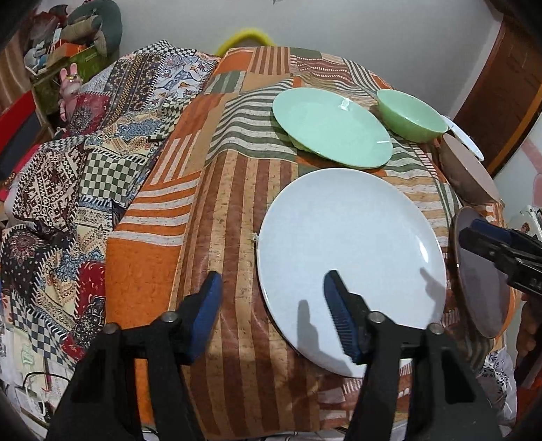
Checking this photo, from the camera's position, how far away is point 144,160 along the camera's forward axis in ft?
1.244

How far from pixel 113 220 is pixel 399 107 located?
51.7 cm

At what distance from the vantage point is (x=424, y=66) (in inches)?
44.17

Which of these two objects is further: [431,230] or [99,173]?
[99,173]

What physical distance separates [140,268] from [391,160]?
0.328m

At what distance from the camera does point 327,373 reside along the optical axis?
0.117 m

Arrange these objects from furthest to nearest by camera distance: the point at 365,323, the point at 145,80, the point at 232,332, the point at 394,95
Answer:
the point at 145,80 → the point at 394,95 → the point at 232,332 → the point at 365,323

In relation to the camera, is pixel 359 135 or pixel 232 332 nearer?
pixel 232 332

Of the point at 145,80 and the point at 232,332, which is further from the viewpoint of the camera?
the point at 145,80

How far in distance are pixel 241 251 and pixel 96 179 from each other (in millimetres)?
384

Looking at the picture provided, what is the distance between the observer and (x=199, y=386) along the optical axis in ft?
0.345

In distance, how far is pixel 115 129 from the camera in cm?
39.0

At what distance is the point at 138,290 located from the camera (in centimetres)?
15.5

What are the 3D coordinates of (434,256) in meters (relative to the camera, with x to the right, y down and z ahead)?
(0.173, 0.038, 0.178)

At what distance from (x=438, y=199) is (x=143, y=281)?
1.128 feet

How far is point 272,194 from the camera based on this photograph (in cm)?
20.0

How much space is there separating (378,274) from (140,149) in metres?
0.472

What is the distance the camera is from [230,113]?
29.3cm

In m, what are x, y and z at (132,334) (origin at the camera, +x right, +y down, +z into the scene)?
(-0.053, 0.043, 0.061)

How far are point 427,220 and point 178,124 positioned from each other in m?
0.414

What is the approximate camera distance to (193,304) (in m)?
0.084

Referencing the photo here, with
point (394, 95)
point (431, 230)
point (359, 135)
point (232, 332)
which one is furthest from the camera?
point (394, 95)

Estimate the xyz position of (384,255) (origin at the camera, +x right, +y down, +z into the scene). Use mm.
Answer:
(106, 33, 180)
